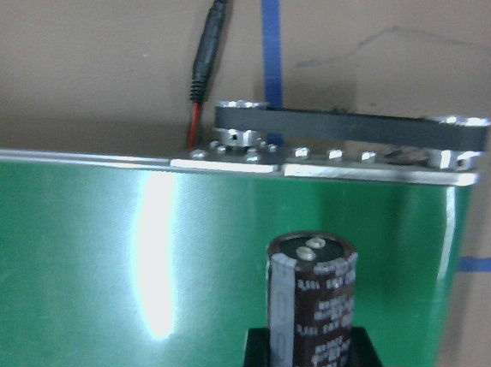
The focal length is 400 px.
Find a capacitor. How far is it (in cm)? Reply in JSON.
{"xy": [311, 269], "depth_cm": 12.2}
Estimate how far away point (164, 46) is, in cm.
22.6
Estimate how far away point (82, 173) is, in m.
0.178
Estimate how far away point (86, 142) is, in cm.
24.5
